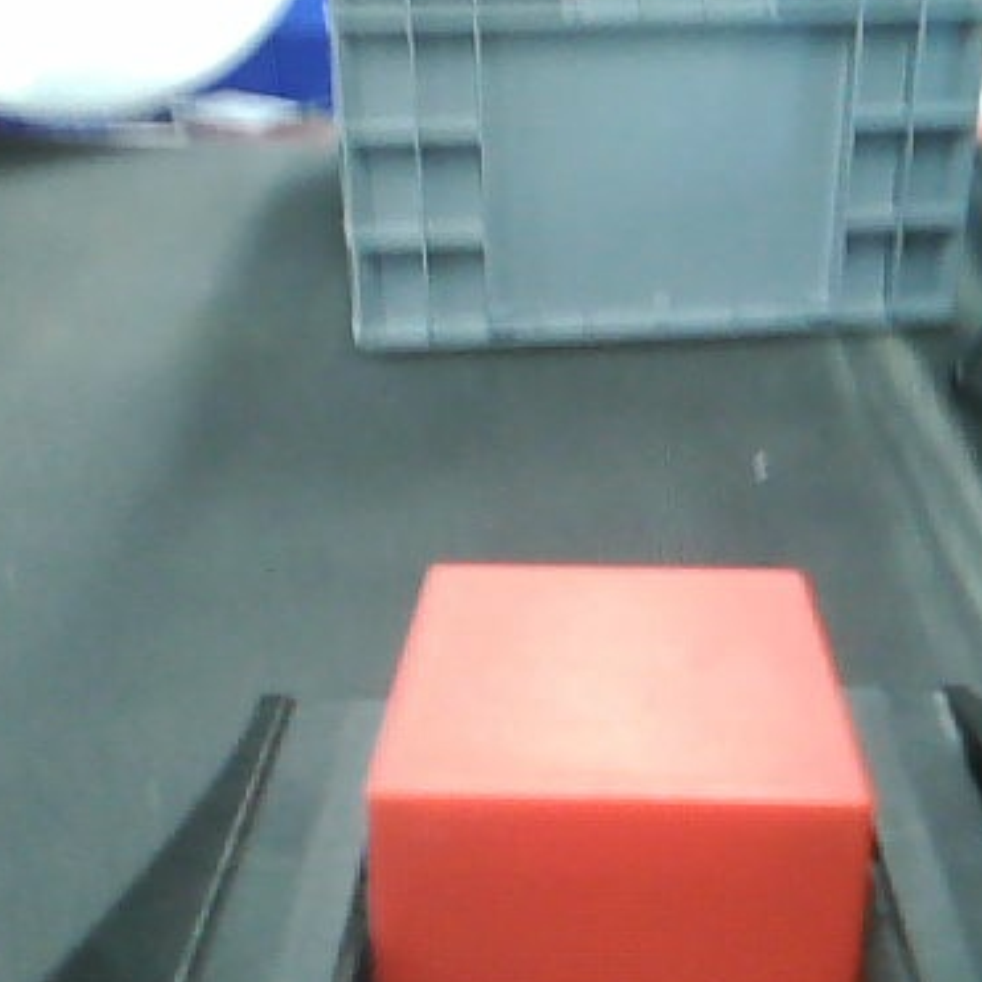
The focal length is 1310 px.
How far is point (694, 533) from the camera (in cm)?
63.1
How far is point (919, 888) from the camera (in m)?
0.086
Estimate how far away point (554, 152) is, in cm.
79.7
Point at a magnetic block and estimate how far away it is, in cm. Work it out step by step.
Pixel: (625, 798)
Edges: (371, 833), (872, 833)
Size in pixels = 872 − 371 = 501 px
Actual size ≈ 3.2 cm
Depth = focal length × actual size ÷ size in pixels = 1310 × 3.2 ÷ 501 = 8.4 cm
